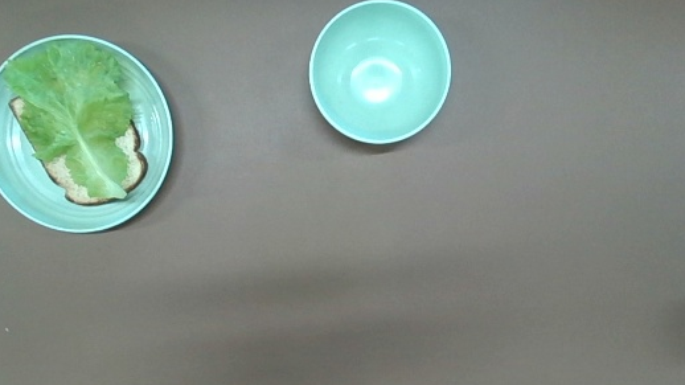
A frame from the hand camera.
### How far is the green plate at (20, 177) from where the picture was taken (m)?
0.535

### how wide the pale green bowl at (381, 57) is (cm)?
13.4

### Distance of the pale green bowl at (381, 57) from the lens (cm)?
52.5

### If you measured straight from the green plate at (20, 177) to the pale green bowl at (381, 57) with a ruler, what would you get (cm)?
39.7

